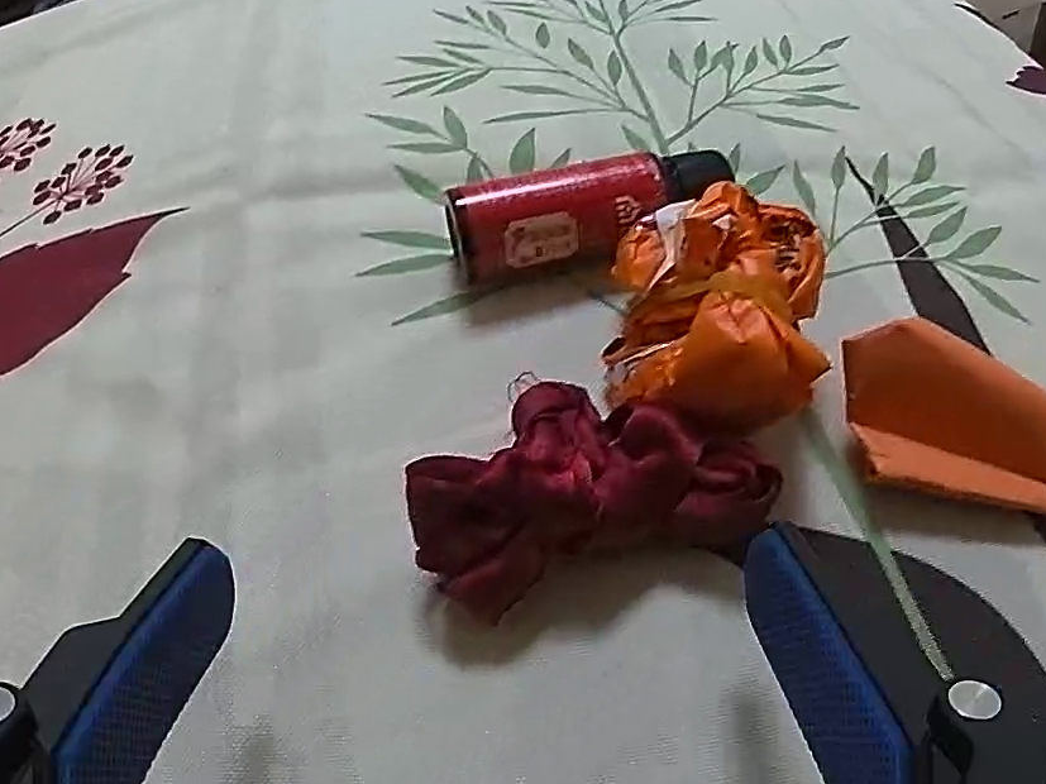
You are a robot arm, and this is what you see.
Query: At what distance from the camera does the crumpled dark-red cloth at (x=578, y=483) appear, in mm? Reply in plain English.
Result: About 128 mm.
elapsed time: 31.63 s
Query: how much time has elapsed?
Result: 31.63 s
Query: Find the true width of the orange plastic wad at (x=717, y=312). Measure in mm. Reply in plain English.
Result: Around 39 mm, I'd say.
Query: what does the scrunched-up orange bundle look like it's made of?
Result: shiny plastic wrapper
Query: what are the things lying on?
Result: they're on a pale tablecloth printed with leaves and plants.
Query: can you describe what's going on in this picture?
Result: a gripper with two blue-padded fingers is reaching toward a few small items. there's a bunched-up dark red cloth in front, with a crumpled orange wrapper, a red cylinder with a black cap and a folded orange piece behind and beside it.
